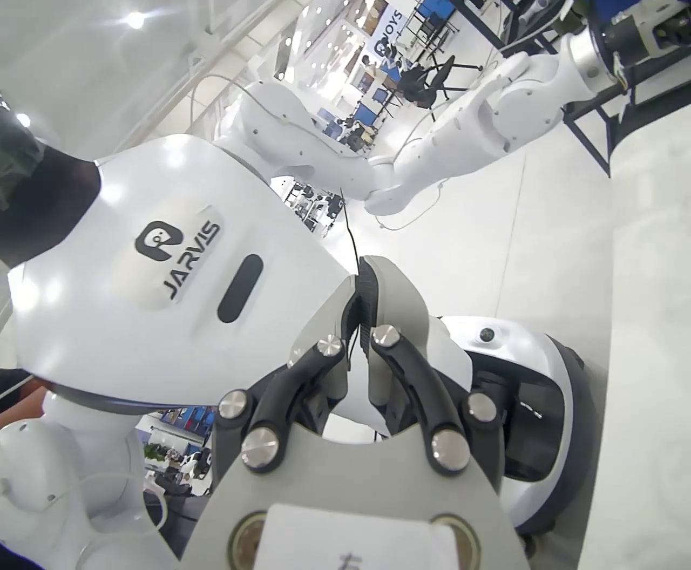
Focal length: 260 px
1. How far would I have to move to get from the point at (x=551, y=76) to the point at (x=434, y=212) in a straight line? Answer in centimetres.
roughly 198.4 cm
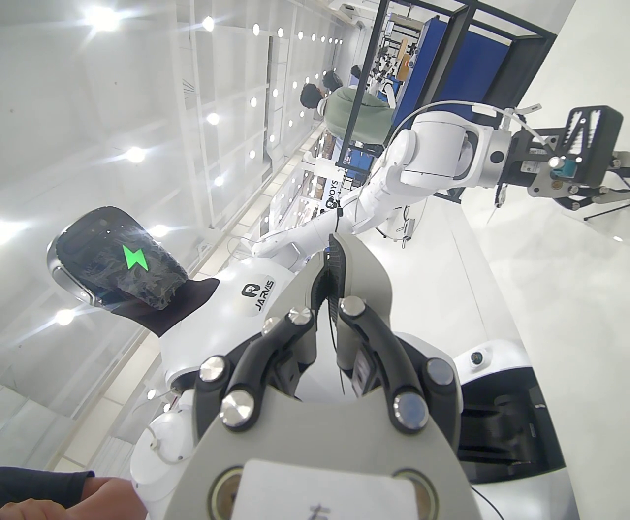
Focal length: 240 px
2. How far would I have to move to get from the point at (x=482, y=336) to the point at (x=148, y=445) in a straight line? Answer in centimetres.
roughly 154.2 cm
